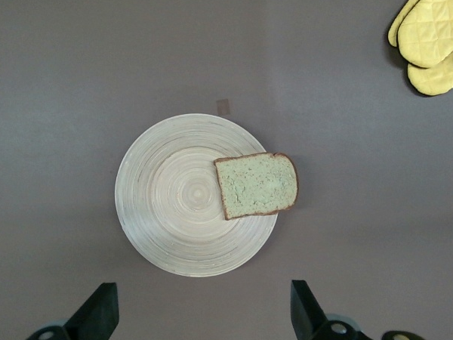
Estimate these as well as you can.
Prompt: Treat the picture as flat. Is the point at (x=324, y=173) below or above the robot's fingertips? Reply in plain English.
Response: In the picture, the point at (x=324, y=173) is above the robot's fingertips.

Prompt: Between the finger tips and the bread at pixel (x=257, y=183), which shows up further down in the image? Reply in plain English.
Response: The finger tips are further down in the image.

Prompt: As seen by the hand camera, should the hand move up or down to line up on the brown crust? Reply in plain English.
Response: Up, in the image.

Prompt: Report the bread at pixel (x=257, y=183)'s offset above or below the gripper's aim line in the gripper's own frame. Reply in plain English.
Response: Jog 1.8 cm up.

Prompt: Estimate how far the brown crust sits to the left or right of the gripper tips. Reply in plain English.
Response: Looks like 9.6 cm right.

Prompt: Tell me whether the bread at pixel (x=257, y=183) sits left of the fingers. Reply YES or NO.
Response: NO.

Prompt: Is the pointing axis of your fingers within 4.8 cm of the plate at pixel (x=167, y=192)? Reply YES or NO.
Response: NO.

